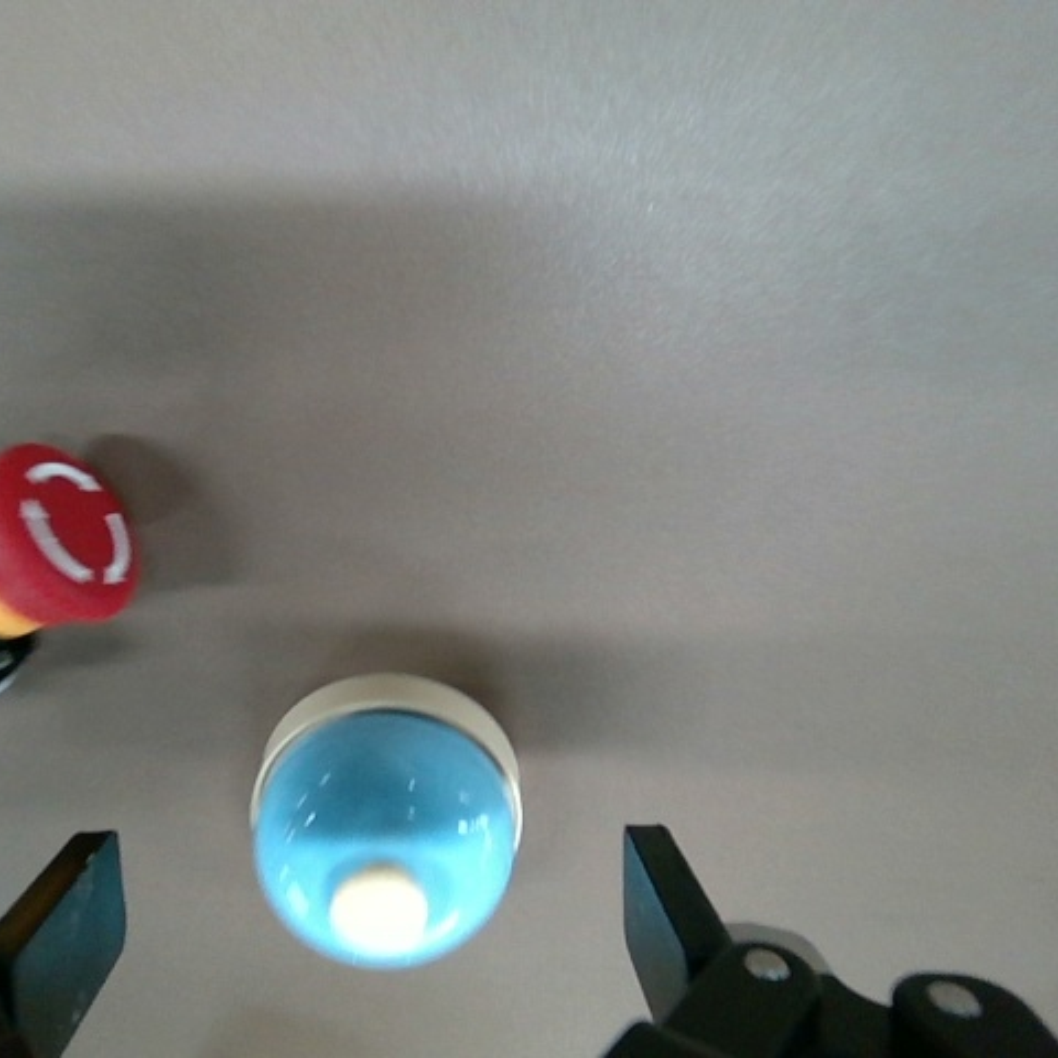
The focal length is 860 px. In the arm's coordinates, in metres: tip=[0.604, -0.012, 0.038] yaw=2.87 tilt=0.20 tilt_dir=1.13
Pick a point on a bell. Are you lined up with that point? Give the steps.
Bell: pixel (386, 821)
Going straight down, the gripper lands at: (375, 813)
Gap right in the image ~ 0.001 m
Gap up in the image ~ -0.002 m
Image right, in the arm's axes = (cos(yaw), sin(yaw)) = (cos(2.87), sin(2.87)) = (-0.963, 0.268)
Image up, in the arm's axes = (-sin(yaw), cos(yaw)) = (-0.268, -0.963)
Move = gap right * image right + gap up * image up = 0.001 * (-0.963, 0.268) + (-0.002) * (-0.268, -0.963) = (0.000, 0.002) m
Goal = tip + move = (0.604, -0.012) + (0.000, 0.002) = (0.604, -0.010) m
Distance to move = sqrt(0.000**2 + 0.002**2) = 0.002 m
Lined up (within 0.02 m)? 0.002 < 0.02, so yes
